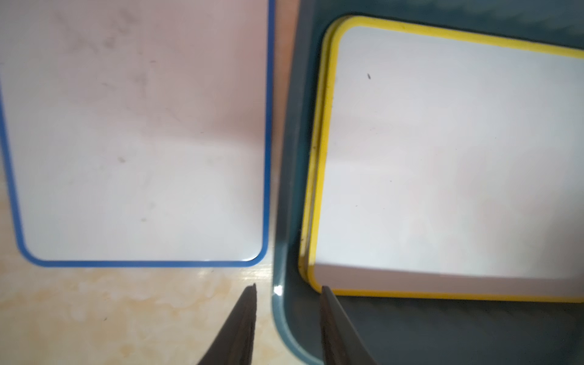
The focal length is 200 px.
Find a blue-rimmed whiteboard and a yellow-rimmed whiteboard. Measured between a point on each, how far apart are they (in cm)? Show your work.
Blue-rimmed whiteboard: at (137, 110), depth ≈ 16.4 cm
Yellow-rimmed whiteboard: at (449, 208), depth ≈ 18.3 cm
Offset across the image ≈ 27.6 cm
Depth offset = 18.3 − 16.4 = 1.9 cm
Distance = √(offset across the image² + depth offset²) = √(27.6² + 1.9²) = 27.7 cm
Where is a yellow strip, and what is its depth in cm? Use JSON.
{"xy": [353, 22], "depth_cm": 15.4}
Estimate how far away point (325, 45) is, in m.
0.157
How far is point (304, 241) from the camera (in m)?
0.184
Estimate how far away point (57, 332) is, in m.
0.192
